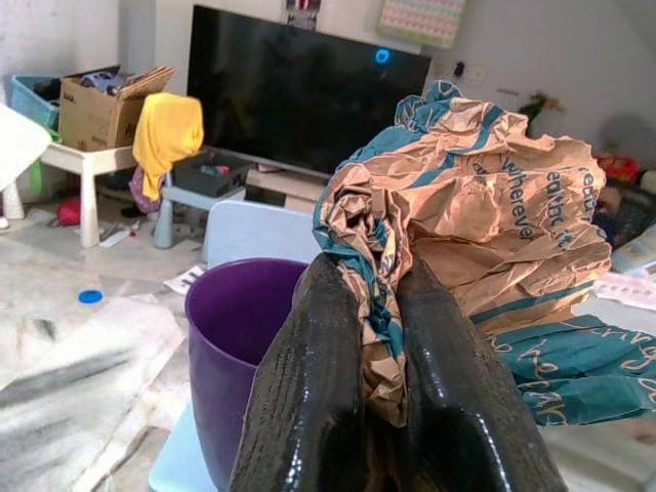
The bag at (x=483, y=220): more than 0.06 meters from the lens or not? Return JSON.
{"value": true}

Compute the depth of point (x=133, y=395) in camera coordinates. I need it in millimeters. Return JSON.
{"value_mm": 1143}

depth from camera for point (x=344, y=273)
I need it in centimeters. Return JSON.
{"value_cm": 7.4}

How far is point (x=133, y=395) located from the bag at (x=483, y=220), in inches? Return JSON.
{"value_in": 49.6}

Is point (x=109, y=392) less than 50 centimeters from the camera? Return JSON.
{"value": false}

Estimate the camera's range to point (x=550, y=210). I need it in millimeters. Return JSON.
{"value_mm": 111}

